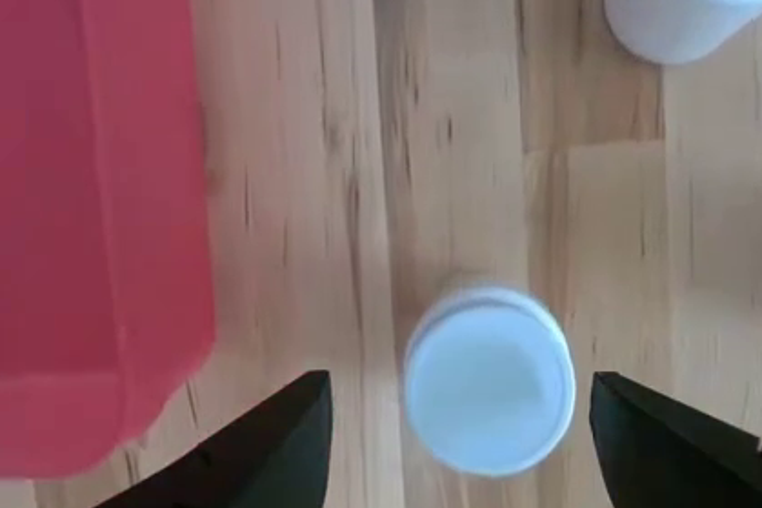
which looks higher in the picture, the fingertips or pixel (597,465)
The fingertips
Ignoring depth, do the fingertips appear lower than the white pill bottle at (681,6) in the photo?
Yes
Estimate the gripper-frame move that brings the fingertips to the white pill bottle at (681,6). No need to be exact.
Right by 55 millimeters / up by 70 millimeters / forward by 61 millimeters
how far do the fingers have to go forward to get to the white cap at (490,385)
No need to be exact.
11 millimeters
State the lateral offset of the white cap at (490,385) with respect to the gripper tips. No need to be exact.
Right by 6 millimeters
